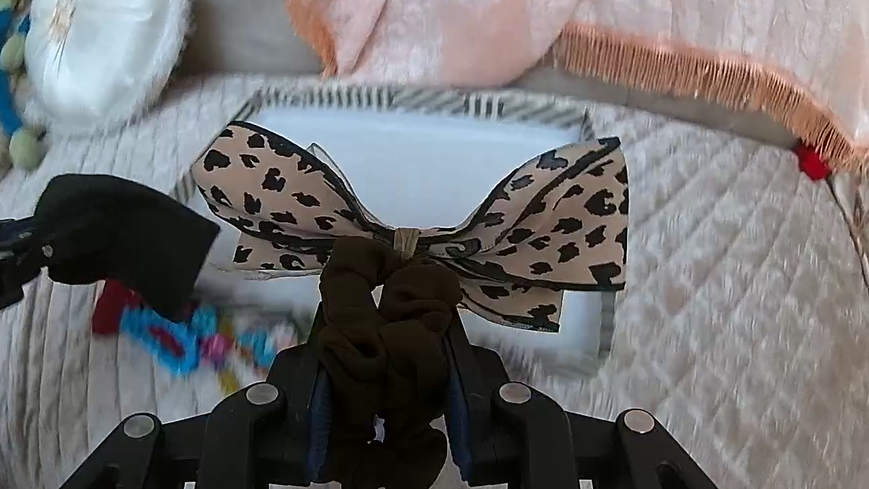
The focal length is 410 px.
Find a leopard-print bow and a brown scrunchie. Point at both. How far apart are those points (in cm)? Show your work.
Leopard-print bow: at (548, 232), depth ~ 11.5 cm
Brown scrunchie: at (381, 356), depth ~ 9.1 cm
Offset in the image plane ~ 5.7 cm
Depth offset = 11.5 - 9.1 = 2.4 cm
Straight-line distance = sqrt(offset in the image plane**2 + depth offset**2) = sqrt(5.7**2 + 2.4**2) = 6.2 cm
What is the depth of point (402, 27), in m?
0.43
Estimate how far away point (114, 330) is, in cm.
26.0
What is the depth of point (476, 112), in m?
0.36
